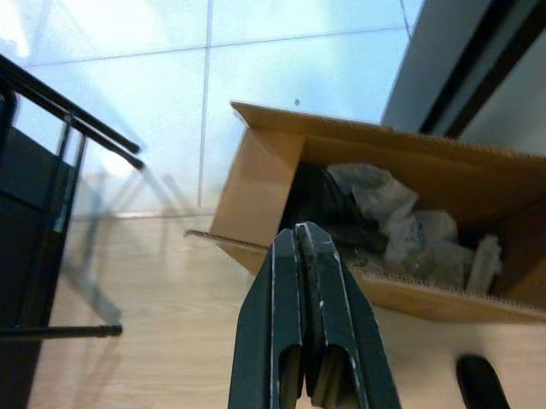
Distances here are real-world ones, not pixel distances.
**Question:** Please determine how far apart the spot at x=253, y=114 and the spot at x=168, y=340 are.
**Answer:** about 19.9 inches

**Question:** Camera-to-spot at x=322, y=119 range?
**Answer:** about 15.6 inches

**Question:** What is the depth value of the spot at x=253, y=114?
**Answer:** about 16.9 inches

**Question:** Tell me the distance from the camera to the spot at x=201, y=337.
**Answer:** about 27.4 inches

**Question:** Which object has the greater depth, the spot at x=294, y=308 or the spot at x=125, y=50?
**Answer:** the spot at x=125, y=50

